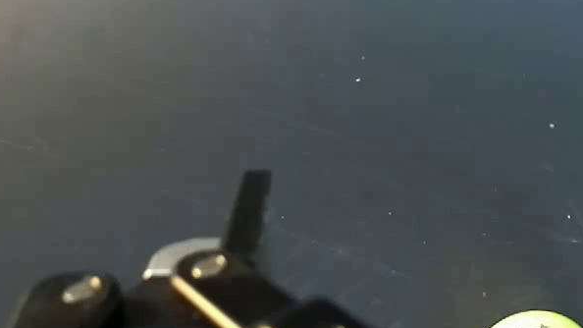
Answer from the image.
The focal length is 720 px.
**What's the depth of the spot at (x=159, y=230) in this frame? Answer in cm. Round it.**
Around 44 centimeters

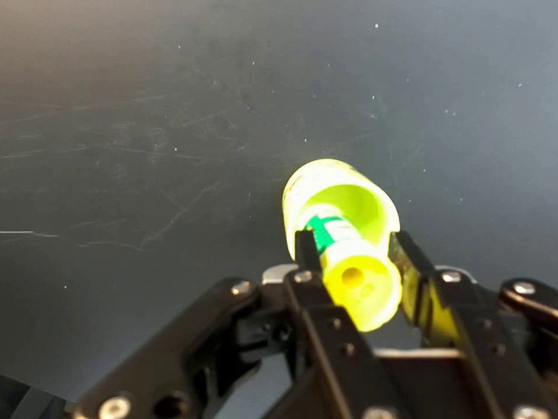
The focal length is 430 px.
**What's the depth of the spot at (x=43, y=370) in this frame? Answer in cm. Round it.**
Around 46 centimeters

